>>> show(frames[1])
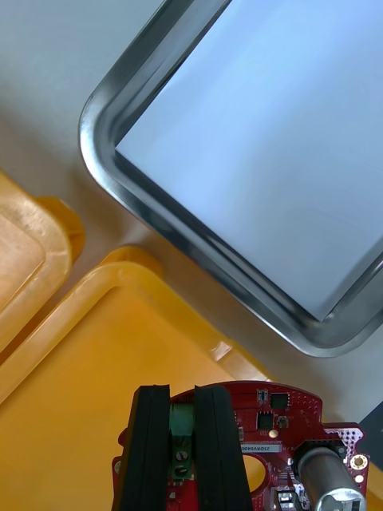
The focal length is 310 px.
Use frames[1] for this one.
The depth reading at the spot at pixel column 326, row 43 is 21.3 centimeters.
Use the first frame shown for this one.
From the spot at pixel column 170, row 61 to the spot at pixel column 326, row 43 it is 10.9 centimeters.
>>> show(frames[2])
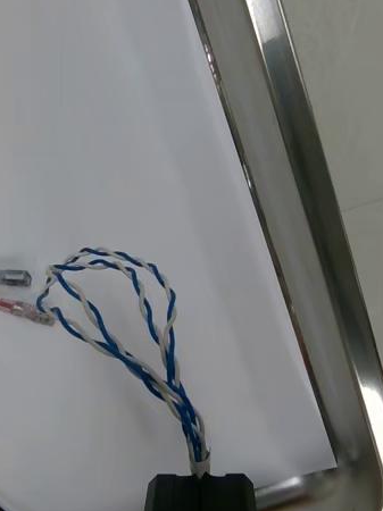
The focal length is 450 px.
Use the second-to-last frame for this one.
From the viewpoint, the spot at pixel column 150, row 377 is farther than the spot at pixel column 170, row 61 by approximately 5.6 centimeters.
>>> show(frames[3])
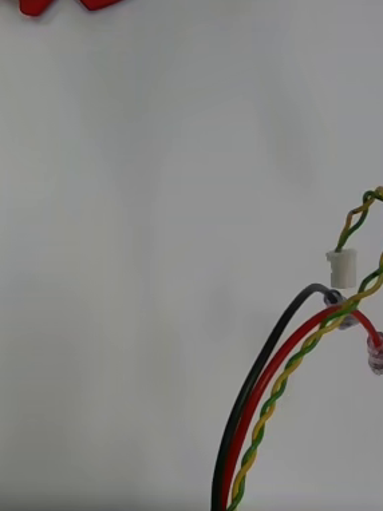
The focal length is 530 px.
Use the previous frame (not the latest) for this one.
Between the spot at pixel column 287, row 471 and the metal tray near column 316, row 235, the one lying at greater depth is the spot at pixel column 287, row 471.
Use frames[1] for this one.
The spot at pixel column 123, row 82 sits 18.1 centimeters from the camera.
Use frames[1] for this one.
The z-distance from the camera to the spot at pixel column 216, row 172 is 22.5 centimeters.
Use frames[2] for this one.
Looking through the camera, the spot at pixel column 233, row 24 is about 15.4 centimeters away.
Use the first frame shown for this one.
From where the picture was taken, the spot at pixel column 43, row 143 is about 21.4 centimeters away.
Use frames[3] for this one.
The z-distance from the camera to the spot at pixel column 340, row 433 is 20.8 centimeters.
